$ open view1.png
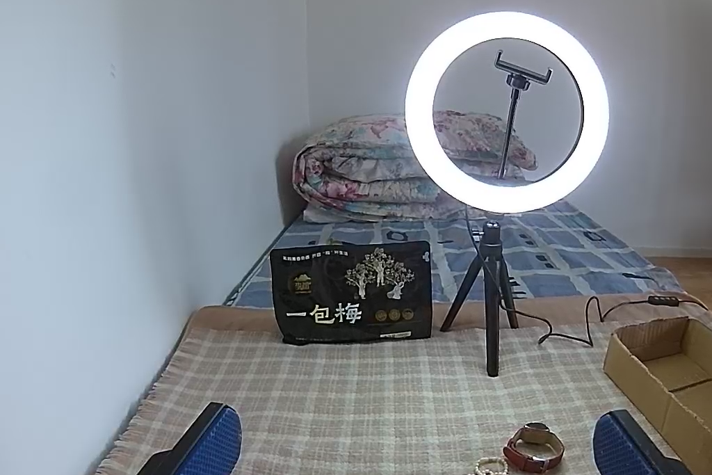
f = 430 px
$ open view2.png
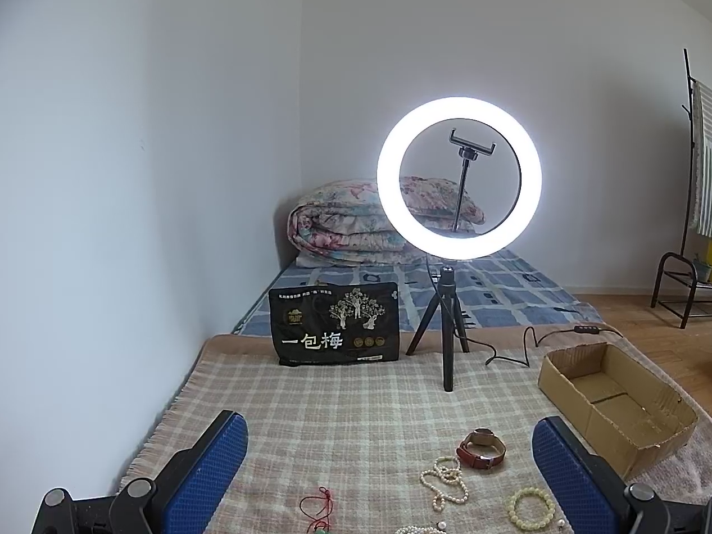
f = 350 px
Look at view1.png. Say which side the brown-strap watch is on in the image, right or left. right
